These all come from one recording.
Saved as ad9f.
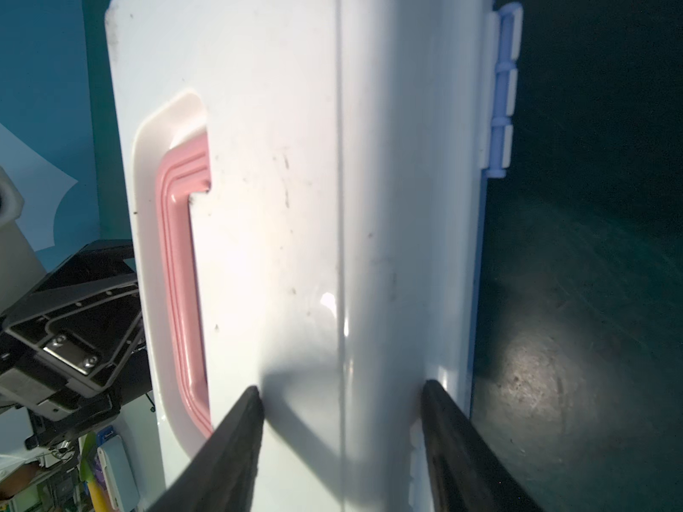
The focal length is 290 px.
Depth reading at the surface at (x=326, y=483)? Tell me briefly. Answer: Estimated at 8.2 cm.
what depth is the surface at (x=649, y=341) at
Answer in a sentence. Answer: The depth is 13.1 cm.
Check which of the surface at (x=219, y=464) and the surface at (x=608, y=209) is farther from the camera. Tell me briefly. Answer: Probably the surface at (x=608, y=209).
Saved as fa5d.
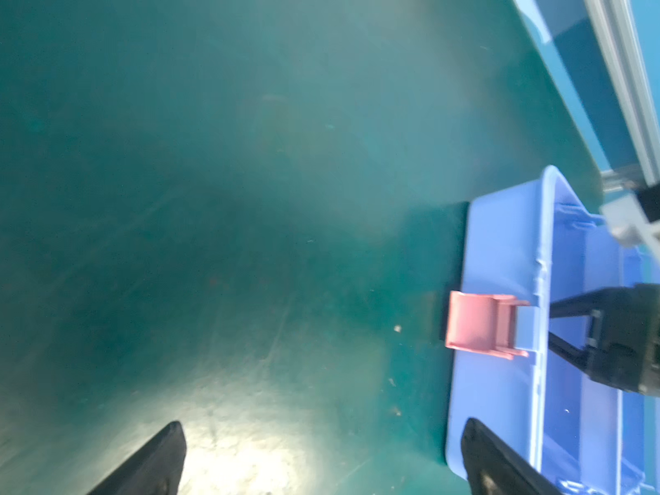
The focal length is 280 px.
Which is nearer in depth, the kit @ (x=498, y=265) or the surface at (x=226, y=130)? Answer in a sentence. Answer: The surface at (x=226, y=130) is nearer the lens.
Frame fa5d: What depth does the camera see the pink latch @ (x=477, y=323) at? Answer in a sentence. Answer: I'd say 23.0 cm.
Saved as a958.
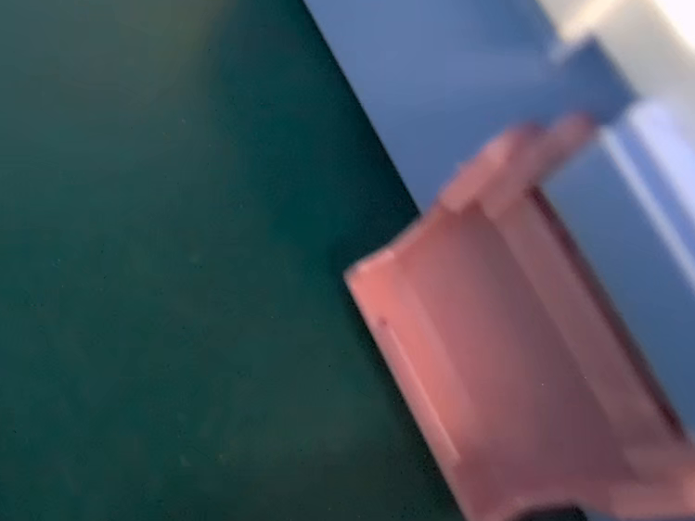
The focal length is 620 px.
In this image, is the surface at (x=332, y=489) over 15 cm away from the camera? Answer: No
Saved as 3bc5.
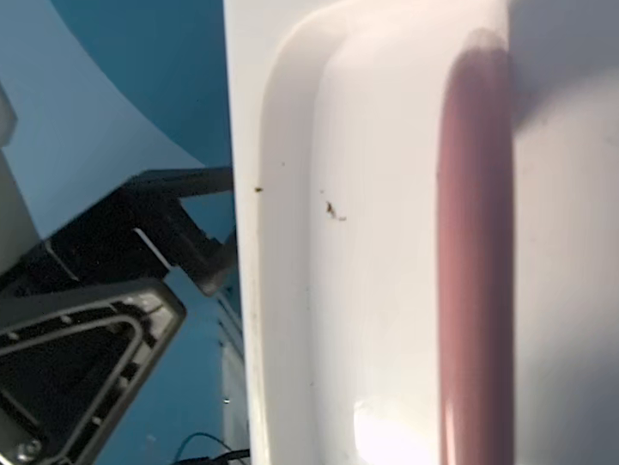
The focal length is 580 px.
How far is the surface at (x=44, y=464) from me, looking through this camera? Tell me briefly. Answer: 21.0 cm, roughly.
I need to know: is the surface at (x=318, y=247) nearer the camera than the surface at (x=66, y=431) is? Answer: Yes
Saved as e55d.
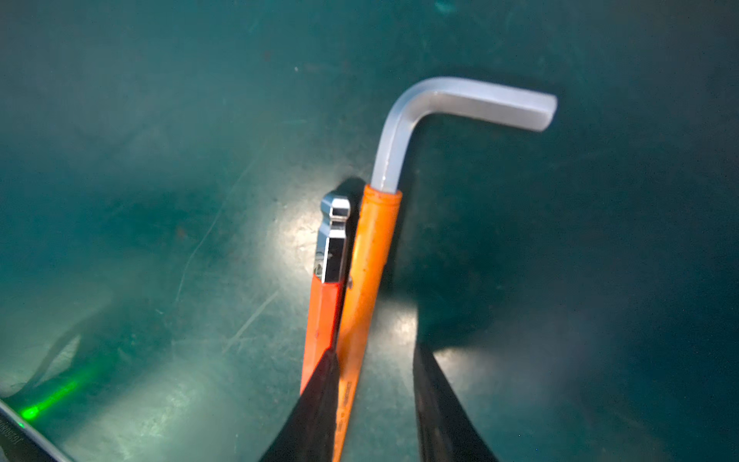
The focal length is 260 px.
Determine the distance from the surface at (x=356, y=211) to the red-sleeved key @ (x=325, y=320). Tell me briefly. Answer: Close to 3.6 cm.
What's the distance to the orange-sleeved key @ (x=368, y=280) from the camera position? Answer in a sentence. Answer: I'd estimate 7.9 cm.
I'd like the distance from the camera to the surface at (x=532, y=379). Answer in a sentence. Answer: It's about 9.0 cm away.
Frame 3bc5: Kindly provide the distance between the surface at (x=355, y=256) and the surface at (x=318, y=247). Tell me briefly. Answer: Roughly 1.4 cm in a straight line.
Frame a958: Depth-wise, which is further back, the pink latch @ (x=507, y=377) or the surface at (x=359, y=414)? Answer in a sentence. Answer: The surface at (x=359, y=414) lies farther out.
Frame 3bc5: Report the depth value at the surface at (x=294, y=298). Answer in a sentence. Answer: It's roughly 15.5 cm from the lens.
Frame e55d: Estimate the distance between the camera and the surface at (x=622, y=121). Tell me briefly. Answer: 6.5 cm.
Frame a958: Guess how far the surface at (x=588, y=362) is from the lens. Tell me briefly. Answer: 7.8 cm from the camera.
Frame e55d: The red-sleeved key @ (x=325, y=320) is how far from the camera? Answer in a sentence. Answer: It's about 8.8 cm away.
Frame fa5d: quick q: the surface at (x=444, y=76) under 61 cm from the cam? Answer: Yes
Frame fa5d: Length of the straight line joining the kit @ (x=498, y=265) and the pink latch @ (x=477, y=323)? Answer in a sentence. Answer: It's about 4.9 cm.
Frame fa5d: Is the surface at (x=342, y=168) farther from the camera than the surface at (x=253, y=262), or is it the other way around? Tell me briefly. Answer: The surface at (x=342, y=168).
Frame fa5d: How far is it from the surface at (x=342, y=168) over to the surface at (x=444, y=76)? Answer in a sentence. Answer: The distance is about 16.8 cm.
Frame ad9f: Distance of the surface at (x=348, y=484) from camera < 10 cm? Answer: Yes
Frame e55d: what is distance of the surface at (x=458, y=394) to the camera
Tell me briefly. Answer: Approximately 9.9 cm.
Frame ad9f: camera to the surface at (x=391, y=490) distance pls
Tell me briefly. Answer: 8.1 cm or so.
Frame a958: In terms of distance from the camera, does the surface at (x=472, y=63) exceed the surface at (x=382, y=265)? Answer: No
